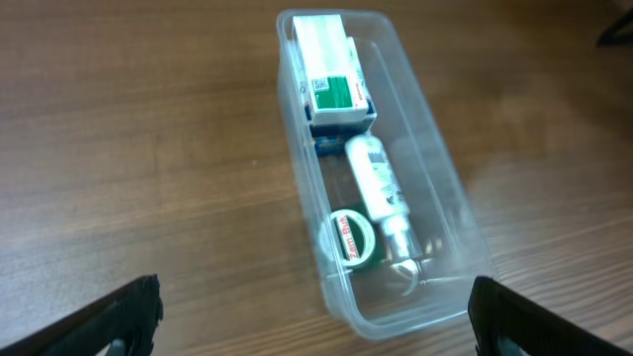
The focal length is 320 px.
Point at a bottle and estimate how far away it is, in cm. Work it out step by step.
Position in the image: (381, 192)
Edge pixels: (356, 135), (408, 259)
Apparent size = sqrt((408 - 356)**2 + (259 - 135)**2) = 134 px
Real size ~ 14.0 cm
Depth = focal length * real size / apparent size = 320 * 14.0 / 134 = 33.4 cm
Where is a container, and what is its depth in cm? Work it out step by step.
Position in the image: (388, 303)
Edge pixels: (297, 183), (445, 148)
Apparent size = sqrt((445 - 297)**2 + (183 - 148)**2) = 152 px
Real size ~ 15.7 cm
Depth = focal length * real size / apparent size = 320 * 15.7 / 152 = 33.1 cm
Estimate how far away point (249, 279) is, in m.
0.310
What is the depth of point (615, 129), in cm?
51.6
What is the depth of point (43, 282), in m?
0.274
